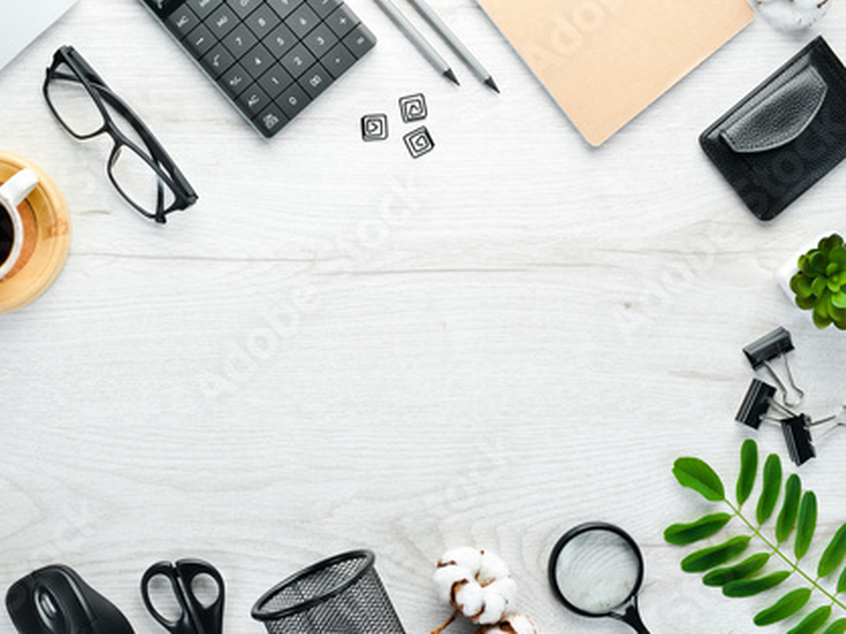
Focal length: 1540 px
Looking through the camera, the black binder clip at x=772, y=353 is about 114cm away.
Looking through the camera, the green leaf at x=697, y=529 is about 113cm away.
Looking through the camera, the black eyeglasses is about 111cm away.
